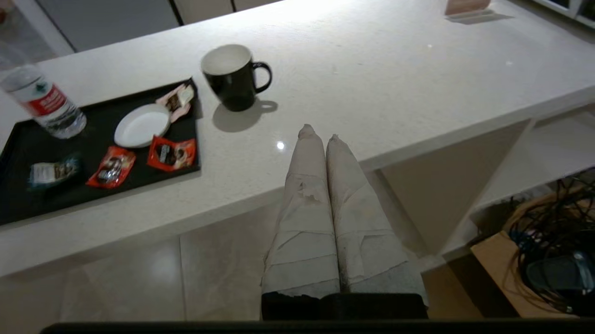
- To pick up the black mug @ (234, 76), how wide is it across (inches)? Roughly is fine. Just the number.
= 4
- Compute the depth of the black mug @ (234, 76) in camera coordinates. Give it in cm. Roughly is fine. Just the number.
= 48
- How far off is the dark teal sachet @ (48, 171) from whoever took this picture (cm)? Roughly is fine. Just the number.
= 48
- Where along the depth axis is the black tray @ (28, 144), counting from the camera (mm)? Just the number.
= 552
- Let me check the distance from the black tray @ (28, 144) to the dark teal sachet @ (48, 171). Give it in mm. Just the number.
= 127
